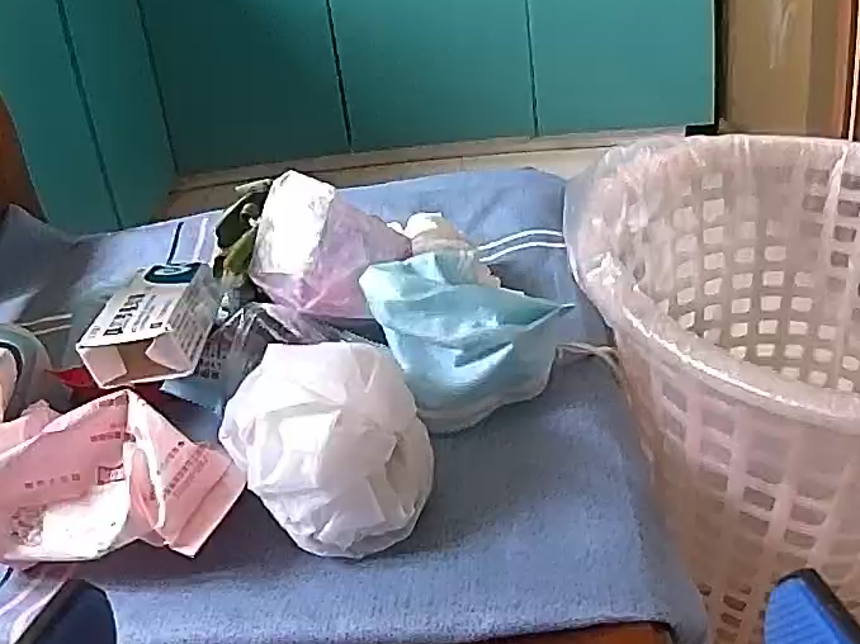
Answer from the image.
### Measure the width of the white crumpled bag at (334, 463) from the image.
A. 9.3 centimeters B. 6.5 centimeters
B

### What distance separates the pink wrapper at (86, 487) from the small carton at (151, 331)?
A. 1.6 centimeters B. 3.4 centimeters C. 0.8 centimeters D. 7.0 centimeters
D

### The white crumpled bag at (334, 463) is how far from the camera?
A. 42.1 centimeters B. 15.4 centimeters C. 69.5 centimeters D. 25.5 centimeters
D

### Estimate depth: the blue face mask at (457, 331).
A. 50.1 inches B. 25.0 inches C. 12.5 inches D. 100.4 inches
C

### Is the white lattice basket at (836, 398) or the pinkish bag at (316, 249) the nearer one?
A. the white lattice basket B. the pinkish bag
A

